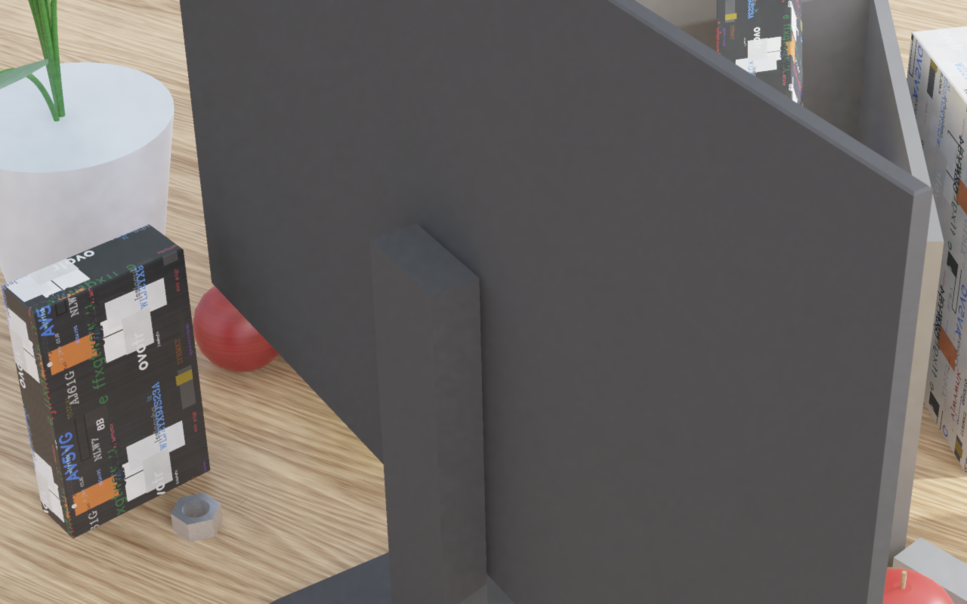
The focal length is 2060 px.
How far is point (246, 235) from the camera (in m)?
1.16
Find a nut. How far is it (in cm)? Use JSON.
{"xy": [196, 517], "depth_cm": 119.9}
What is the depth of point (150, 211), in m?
1.36
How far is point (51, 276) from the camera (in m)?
1.14
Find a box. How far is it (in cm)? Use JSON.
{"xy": [109, 377], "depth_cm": 116.9}
